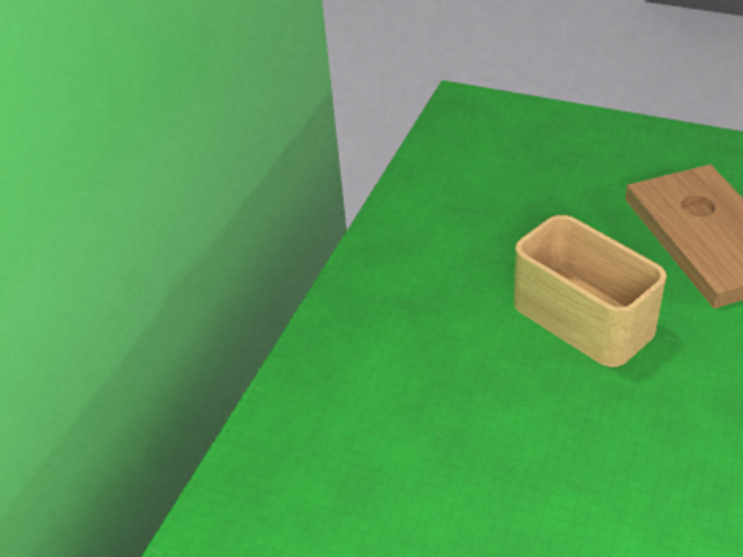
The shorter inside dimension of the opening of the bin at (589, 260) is 64 mm.
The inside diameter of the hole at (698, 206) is 35 mm.
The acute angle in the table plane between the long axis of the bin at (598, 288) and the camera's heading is 39 deg.
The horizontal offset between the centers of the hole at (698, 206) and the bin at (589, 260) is 187 mm.
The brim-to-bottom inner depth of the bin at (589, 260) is 64 mm.
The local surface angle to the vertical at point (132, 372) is 0 deg.
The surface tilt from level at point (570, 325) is 90 deg.
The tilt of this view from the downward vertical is 47 deg.
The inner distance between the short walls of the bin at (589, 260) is 117 mm.
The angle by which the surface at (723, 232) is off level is 0 deg.
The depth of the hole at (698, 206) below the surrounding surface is 10 mm.
